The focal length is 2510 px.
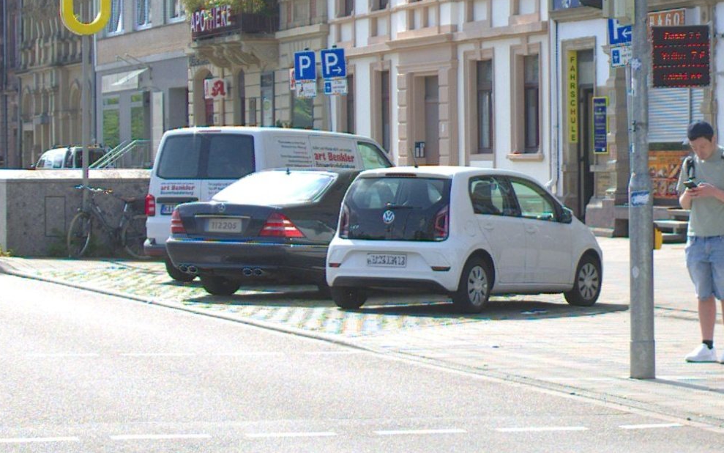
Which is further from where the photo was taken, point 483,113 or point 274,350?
point 483,113

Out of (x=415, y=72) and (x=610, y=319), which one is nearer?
(x=610, y=319)

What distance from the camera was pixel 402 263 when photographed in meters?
25.7

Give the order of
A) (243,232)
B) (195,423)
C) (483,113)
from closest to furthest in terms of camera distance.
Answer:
(195,423) → (243,232) → (483,113)

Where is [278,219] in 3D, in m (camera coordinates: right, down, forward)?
(-0.92, -0.07, 27.59)

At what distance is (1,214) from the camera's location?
42.5 meters

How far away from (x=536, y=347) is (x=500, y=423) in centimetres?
603

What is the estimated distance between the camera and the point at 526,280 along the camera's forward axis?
85.9 feet

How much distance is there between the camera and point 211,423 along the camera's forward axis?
44.7ft

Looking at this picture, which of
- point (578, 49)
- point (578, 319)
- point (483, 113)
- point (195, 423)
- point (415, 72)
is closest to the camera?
point (195, 423)

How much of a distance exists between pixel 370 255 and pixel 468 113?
27020 mm

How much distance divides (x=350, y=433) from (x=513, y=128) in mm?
38176

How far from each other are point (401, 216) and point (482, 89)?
27.1 m

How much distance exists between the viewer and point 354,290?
26.1 metres

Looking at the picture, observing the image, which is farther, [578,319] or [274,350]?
[578,319]

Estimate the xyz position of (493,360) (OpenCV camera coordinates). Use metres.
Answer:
(0.97, 0.98, 18.59)

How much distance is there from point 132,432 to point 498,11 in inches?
1543

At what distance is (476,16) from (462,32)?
0.64 m

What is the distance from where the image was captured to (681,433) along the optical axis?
44.6ft

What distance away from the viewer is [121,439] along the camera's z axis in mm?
12942

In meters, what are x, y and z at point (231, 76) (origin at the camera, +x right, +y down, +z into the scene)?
(-3.78, -4.33, 72.82)

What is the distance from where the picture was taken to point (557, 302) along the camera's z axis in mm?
26929

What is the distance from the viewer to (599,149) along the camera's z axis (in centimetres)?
4727
